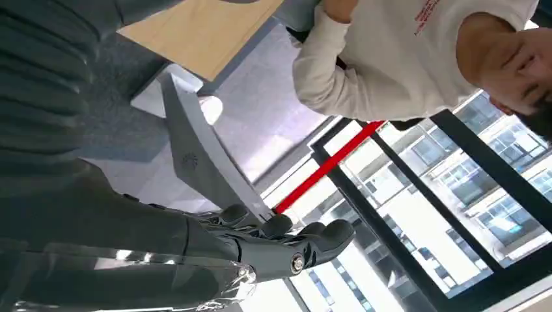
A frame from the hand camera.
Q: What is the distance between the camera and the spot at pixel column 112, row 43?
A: 118.0 cm.
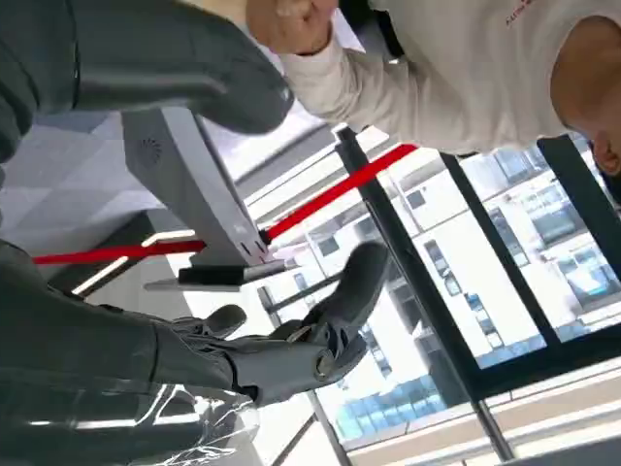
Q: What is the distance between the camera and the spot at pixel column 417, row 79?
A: 91.6 cm.
